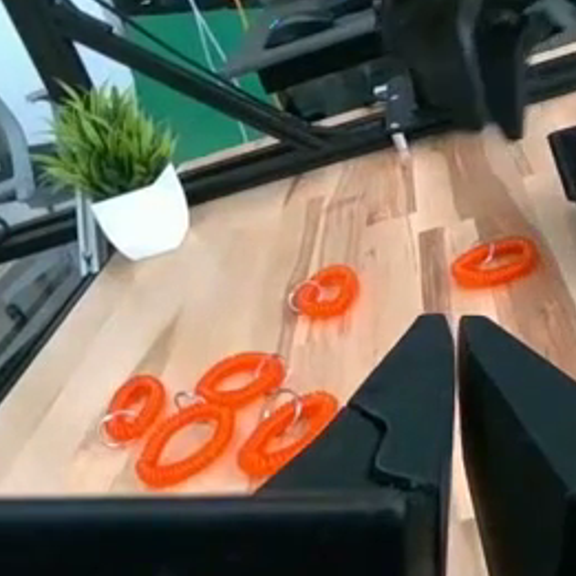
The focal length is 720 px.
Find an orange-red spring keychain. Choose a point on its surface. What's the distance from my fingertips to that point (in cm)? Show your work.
Where the fingertips would meet: pixel (464, 340), depth ≈ 10.9 cm
Orange-red spring keychain: pixel (502, 261), depth ≈ 47.8 cm
Forward = object depth - fingertip depth = 47.8 - 10.9 = 36.9 cm
Right of the fingertips ≈ 6.1 cm
Down from the fingertips ≈ 1.0 cm
Distance = sqrt(forward^2 + right^2 + down^2) = sqrt(36.9^2 + 6.1^2 + 1.0^2) = 37.4 cm
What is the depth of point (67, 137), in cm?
64.2
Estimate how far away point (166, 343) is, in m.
0.52
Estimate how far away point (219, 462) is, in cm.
38.1
